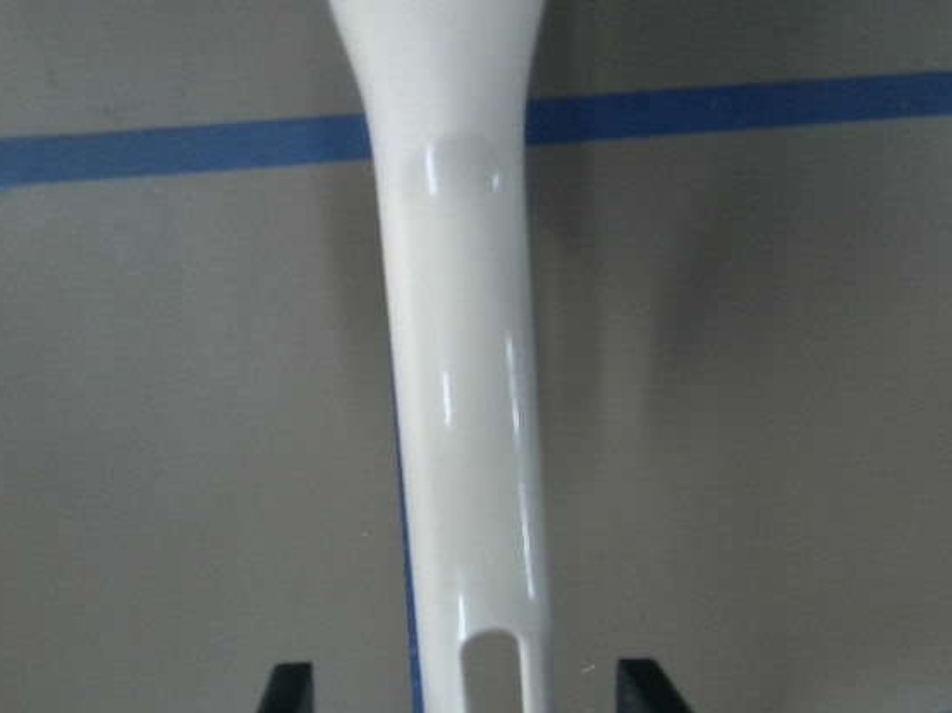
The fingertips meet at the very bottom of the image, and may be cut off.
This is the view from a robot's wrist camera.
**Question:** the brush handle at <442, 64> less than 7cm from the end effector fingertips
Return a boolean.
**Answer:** false

